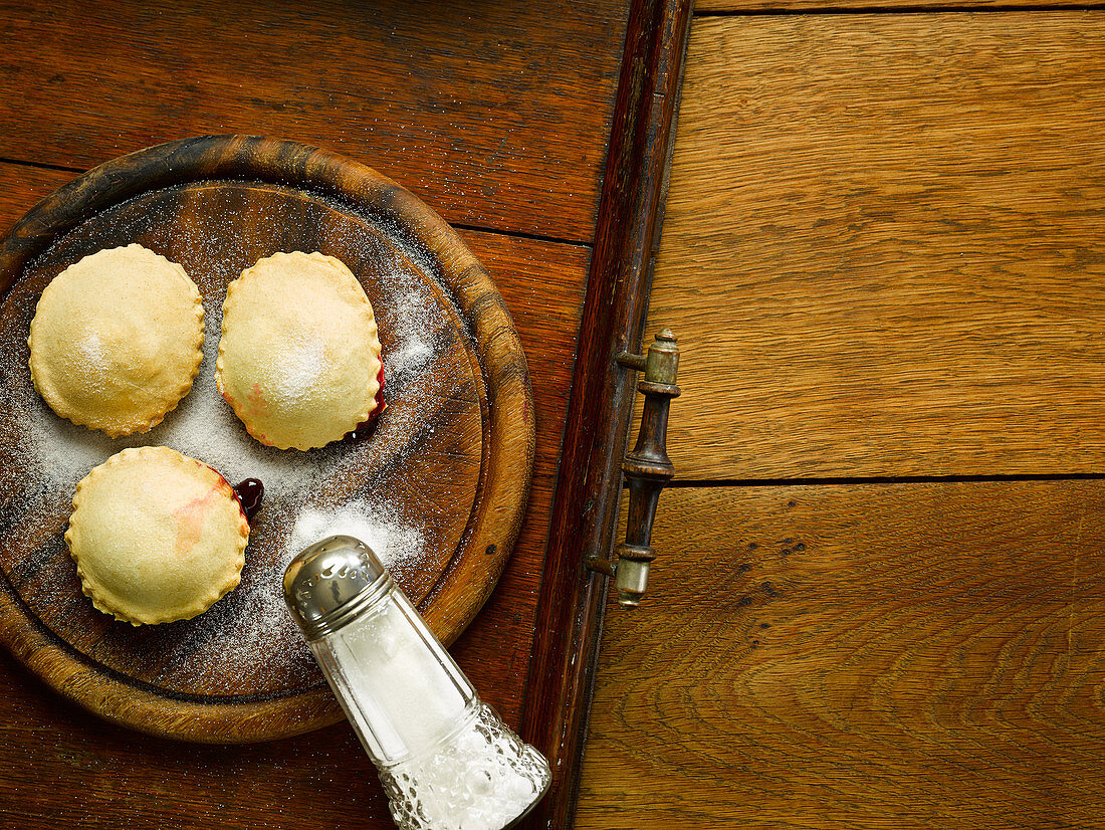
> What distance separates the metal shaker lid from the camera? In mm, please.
385
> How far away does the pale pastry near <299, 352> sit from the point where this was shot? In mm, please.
431
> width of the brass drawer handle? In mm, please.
19
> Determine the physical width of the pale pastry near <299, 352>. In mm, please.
66
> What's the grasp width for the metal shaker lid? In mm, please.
37
